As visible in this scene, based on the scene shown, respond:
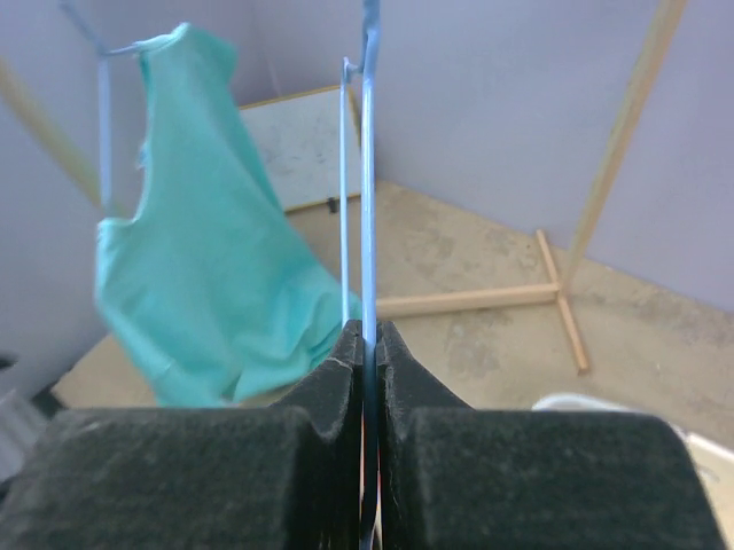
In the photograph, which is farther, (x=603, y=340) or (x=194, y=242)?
(x=603, y=340)

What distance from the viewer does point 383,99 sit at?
820 mm

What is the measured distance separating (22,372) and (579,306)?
0.947m

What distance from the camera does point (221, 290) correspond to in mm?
597

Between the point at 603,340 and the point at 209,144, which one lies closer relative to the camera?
the point at 209,144

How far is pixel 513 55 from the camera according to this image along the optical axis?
61.8 cm

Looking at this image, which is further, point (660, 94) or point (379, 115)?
point (379, 115)

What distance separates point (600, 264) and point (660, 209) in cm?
15.2

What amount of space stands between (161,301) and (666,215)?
677 millimetres

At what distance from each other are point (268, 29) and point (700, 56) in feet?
2.350

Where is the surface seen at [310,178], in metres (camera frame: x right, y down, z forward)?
(-0.129, -0.206, 0.903)

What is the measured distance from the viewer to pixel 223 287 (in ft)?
1.956

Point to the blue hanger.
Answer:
[369,172]

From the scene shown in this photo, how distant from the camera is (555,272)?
29.64 inches

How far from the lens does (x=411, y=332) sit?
0.743 m

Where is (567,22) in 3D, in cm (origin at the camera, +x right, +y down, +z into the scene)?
(23.7, -31.9, 54.8)

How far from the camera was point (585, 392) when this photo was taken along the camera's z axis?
65.3cm

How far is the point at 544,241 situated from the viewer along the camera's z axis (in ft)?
2.598
